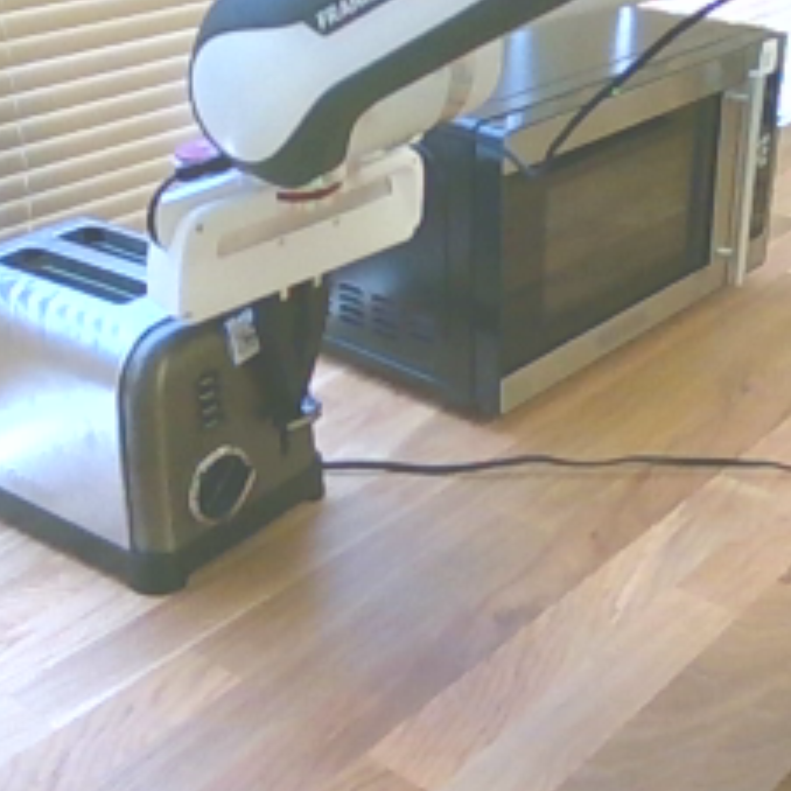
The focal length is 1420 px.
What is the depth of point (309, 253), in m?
0.897
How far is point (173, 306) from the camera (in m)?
0.840
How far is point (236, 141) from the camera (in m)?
0.696
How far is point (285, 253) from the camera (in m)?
0.882
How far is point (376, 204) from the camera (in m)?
0.921
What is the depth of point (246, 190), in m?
0.843
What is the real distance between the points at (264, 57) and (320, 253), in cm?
24.4
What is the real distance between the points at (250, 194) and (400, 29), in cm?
24.0
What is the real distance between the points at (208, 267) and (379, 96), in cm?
22.8
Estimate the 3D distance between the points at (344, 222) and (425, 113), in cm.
17.9
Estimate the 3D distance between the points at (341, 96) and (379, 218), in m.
0.272
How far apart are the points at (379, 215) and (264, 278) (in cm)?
9.6
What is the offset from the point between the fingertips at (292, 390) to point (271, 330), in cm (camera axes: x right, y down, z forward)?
-0.9, -3.9, -4.5
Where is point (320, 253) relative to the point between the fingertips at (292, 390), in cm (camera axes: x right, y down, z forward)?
2.5, -8.7, -6.6
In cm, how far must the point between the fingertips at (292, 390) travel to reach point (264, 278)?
11.5
